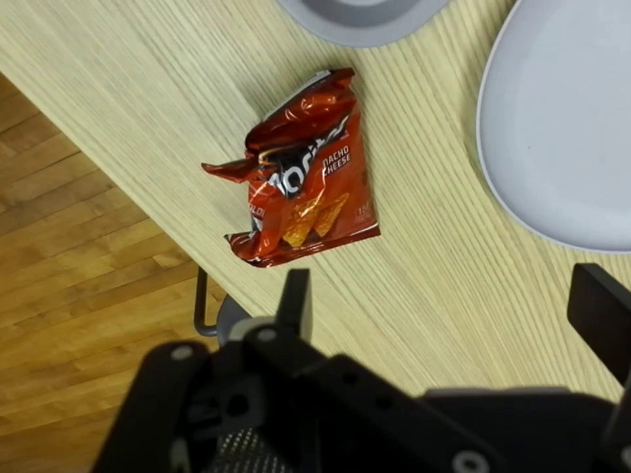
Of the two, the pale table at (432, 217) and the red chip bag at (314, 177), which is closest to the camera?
The red chip bag
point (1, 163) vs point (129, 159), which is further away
Point (1, 163)
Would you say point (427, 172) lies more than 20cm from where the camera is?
Yes
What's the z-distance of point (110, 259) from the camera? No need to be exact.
Roughly 147cm
